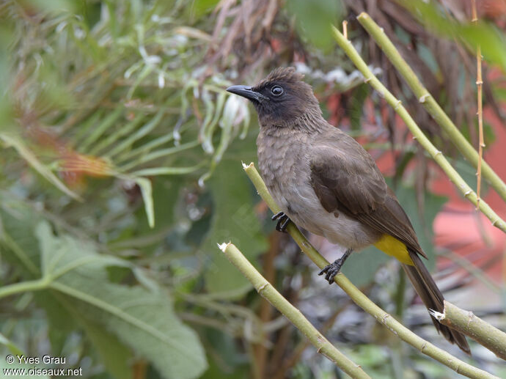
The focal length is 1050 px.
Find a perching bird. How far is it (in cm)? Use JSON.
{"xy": [332, 184], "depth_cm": 59.1}
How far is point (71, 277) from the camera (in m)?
0.629
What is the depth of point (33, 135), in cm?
59.9
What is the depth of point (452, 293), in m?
0.873
